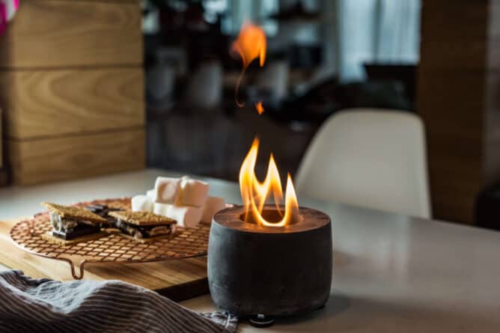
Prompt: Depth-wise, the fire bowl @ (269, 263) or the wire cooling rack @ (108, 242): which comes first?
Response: fire bowl

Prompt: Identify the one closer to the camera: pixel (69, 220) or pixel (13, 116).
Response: pixel (69, 220)

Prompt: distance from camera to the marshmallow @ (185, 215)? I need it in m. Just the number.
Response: 1.27

